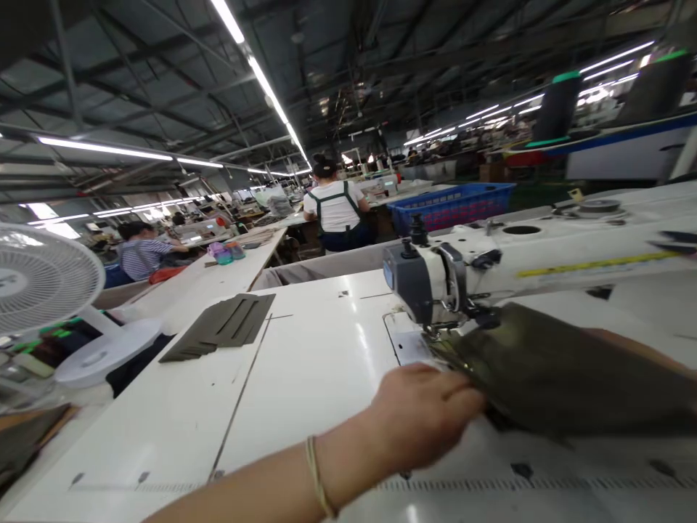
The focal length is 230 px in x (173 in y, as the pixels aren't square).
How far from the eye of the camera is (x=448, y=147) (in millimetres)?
6515

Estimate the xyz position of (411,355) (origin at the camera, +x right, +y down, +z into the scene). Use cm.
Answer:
(9.3, 18.9, 36.0)

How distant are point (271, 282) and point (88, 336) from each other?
605 mm

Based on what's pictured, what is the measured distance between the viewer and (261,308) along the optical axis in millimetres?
569

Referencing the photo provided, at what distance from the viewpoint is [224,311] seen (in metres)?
0.567

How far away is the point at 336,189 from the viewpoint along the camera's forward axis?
146.8 centimetres

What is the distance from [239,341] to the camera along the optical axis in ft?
1.483

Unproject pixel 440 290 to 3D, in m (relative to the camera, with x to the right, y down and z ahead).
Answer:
(0.099, 0.043, 0.263)

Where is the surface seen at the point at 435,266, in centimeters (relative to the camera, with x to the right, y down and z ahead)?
(8.8, 0.7, 24.7)

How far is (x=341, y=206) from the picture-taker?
1.495 meters

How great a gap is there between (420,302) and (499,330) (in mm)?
145

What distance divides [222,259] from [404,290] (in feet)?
3.920

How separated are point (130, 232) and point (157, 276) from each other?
3.366 feet

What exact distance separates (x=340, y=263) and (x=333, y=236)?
0.695 meters

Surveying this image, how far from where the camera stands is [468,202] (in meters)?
1.500

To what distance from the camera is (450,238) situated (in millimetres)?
275

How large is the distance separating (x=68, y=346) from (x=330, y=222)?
4.525 feet

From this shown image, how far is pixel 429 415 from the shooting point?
0.602ft
